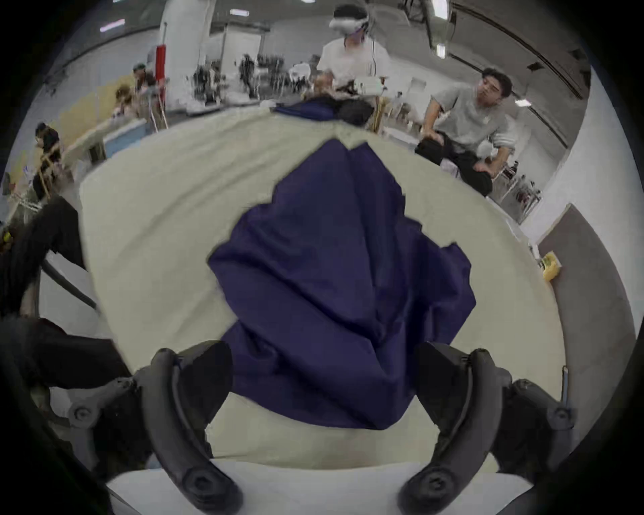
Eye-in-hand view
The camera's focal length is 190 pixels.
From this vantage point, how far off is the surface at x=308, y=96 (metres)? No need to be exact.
0.96 metres.
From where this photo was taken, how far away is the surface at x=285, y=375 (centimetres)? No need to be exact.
15 centimetres.
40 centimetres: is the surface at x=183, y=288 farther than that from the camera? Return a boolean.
False
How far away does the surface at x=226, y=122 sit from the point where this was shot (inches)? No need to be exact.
24 inches.
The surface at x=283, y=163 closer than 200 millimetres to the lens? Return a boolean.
False
